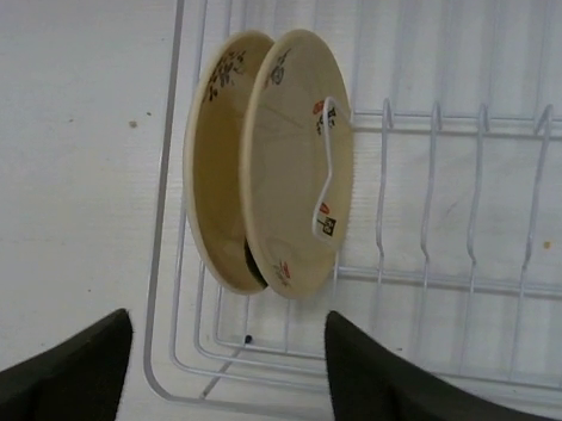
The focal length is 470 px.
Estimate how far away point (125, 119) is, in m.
0.379
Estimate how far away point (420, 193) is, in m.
0.337
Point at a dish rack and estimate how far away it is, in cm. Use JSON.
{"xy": [482, 264], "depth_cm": 32.9}
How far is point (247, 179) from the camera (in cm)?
21.1
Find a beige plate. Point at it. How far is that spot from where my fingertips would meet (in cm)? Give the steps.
Where the fingertips would meet: pixel (228, 320), depth ≈ 14.9 cm
Beige plate: pixel (284, 165), depth ≈ 25.6 cm
Forward = object depth - fingertip depth = 25.6 - 14.9 = 10.7 cm
Right of the fingertips ≈ 2.6 cm
Down from the fingertips ≈ -7.3 cm
Distance = √(forward² + right² + down²) = √(10.7² + 2.6² + (-7.3)²) = 13.2 cm
